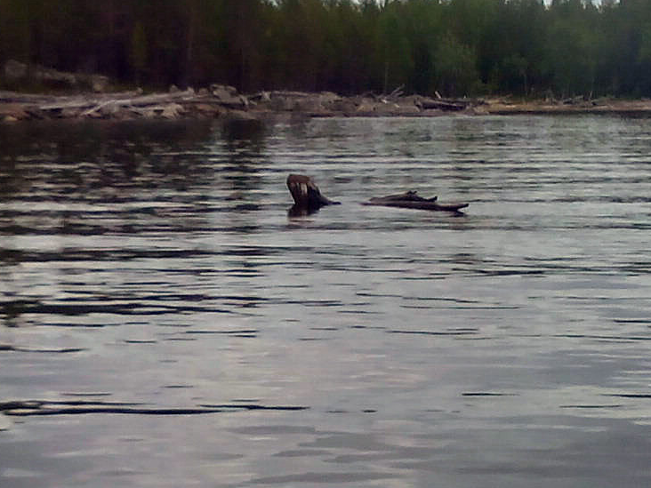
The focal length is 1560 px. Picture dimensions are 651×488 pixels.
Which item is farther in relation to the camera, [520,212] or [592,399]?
[520,212]

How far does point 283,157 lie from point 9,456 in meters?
60.5

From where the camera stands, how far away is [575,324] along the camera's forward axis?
21.7m

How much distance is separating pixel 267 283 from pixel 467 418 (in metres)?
11.6

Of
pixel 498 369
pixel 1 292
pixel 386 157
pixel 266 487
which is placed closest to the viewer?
pixel 266 487

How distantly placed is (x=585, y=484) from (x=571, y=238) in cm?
2251

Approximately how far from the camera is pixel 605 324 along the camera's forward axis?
852 inches

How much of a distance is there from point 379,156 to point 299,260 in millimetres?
46083

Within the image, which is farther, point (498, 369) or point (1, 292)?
point (1, 292)

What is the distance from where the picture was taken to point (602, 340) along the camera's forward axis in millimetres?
20215

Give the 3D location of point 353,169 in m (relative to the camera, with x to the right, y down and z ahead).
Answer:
(1.12, -3.03, 63.72)

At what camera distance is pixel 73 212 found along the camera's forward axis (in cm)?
4151

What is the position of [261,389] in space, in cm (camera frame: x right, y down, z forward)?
(-69, 157, 1678)

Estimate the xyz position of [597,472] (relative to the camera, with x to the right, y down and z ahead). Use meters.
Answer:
(2.25, 1.90, 13.22)

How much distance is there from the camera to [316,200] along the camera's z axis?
1663 inches

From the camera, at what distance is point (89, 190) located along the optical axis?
1961 inches

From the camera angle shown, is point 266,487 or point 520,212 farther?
point 520,212

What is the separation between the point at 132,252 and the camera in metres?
31.5

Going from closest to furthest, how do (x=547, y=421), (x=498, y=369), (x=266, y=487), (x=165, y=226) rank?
1. (x=266, y=487)
2. (x=547, y=421)
3. (x=498, y=369)
4. (x=165, y=226)

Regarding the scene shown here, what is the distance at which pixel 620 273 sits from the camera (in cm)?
2804

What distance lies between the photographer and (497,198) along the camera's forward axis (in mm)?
47440

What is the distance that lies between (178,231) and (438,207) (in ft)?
23.8

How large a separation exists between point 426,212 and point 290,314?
1952 centimetres
